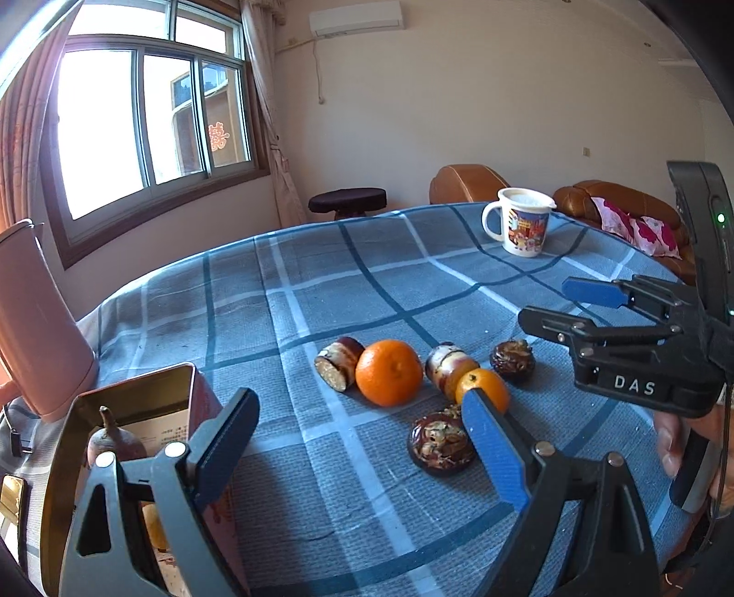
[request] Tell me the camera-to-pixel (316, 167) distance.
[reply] 2.28m
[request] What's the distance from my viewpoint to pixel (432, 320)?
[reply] 0.28m
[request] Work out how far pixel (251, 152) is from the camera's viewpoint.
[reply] 1.85m
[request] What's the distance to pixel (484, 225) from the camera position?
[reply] 0.42m
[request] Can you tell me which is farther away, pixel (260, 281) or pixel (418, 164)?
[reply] pixel (418, 164)
